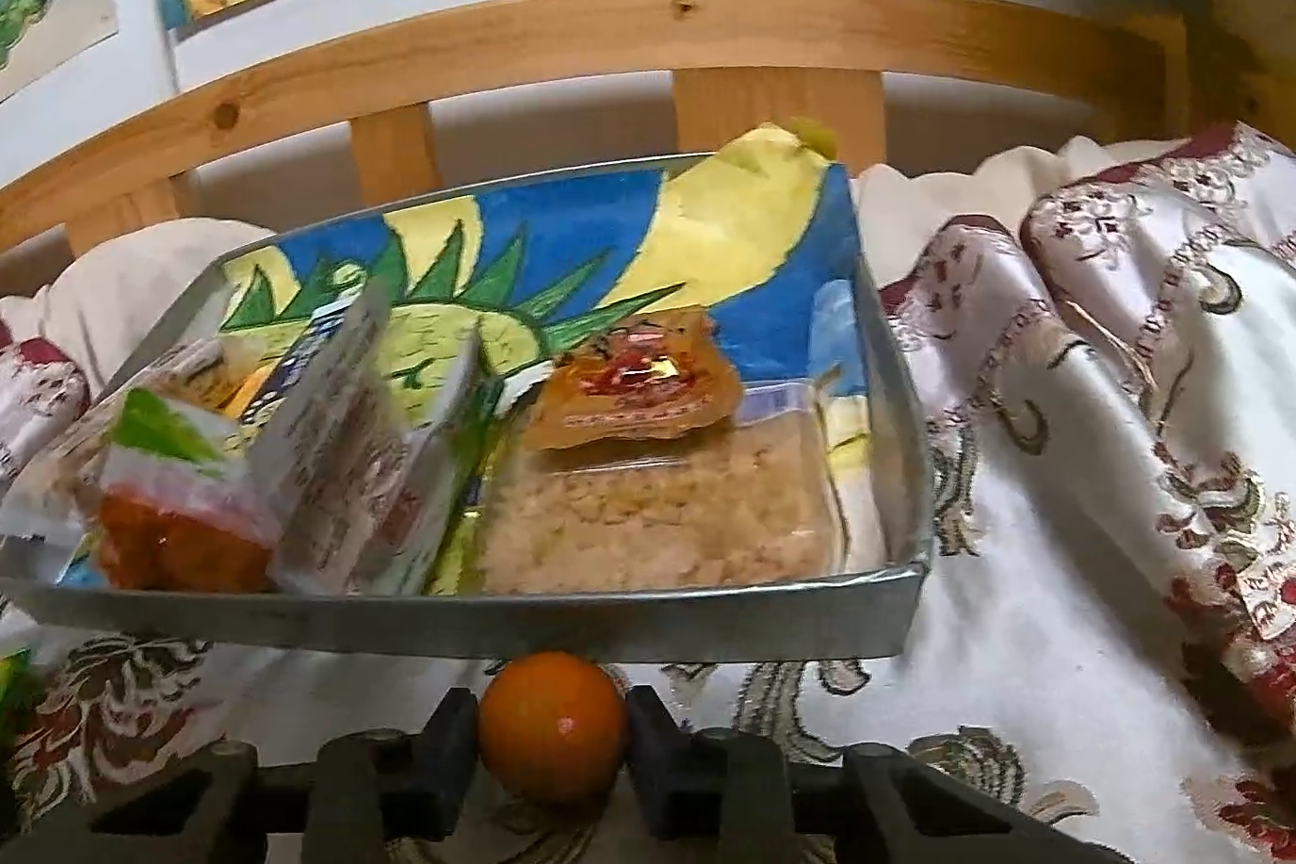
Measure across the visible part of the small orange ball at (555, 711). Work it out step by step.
Physical size ≈ 2.9 cm
Edges: (536, 804), (567, 654)
Size in pixels = √((567 − 536)² + (804 − 654)²) = 153 px
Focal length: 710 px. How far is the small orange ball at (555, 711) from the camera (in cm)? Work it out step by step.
Distance = focal length × physical size ÷ size in pixels = 710 × 2.9 ÷ 153 = 13.5 cm
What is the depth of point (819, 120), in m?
0.315
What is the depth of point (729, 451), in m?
0.187
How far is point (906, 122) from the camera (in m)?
0.311
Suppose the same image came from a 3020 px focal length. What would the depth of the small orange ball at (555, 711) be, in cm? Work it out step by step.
Distance = focal length × physical size ÷ size in pixels = 3020 × 2.9 ÷ 153 = 57.2 cm
